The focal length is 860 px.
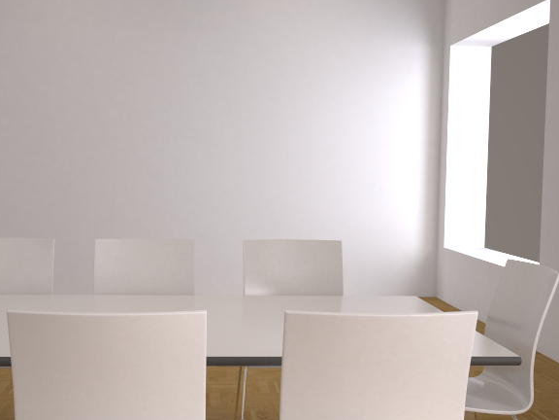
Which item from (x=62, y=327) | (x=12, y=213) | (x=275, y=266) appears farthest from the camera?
(x=12, y=213)

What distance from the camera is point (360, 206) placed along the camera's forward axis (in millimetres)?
8588

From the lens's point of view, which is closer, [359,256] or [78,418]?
[78,418]

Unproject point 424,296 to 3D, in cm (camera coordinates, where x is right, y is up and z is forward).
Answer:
(146, -87, 870)

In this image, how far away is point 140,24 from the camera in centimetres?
829

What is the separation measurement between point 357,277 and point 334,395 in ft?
21.4

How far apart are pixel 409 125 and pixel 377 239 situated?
1.16m

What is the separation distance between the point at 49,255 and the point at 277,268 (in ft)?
3.51

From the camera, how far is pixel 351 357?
2.09 meters

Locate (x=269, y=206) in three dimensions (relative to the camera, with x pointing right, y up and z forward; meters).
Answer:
(-0.10, 0.03, 8.50)

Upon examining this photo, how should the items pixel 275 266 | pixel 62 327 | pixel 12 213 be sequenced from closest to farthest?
pixel 62 327
pixel 275 266
pixel 12 213

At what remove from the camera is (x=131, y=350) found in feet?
6.66

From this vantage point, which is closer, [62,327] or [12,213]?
[62,327]

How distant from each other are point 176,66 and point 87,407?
258 inches

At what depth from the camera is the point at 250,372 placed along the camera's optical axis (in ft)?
17.5

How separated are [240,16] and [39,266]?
16.3 ft

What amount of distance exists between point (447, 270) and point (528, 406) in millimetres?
5430

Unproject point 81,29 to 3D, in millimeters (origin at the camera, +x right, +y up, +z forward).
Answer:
(-1904, 1724, 8242)

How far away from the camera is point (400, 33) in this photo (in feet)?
28.0

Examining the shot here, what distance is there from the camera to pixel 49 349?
6.63ft

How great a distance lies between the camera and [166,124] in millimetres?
8365

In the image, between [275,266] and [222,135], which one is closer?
[275,266]

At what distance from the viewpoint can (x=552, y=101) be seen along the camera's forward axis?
5984mm
